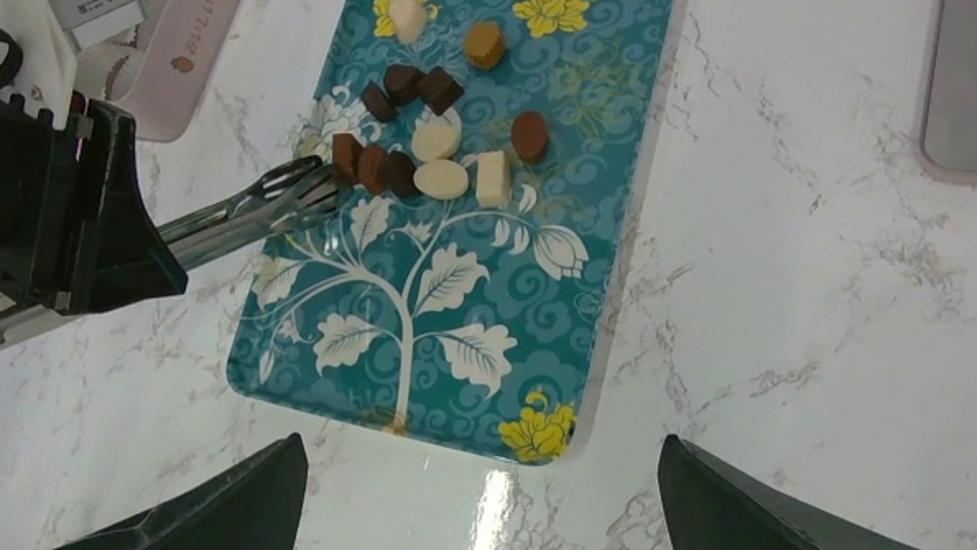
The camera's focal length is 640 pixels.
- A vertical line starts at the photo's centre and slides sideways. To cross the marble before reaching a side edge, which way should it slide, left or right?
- Right.
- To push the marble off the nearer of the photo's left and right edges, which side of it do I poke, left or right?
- Left.
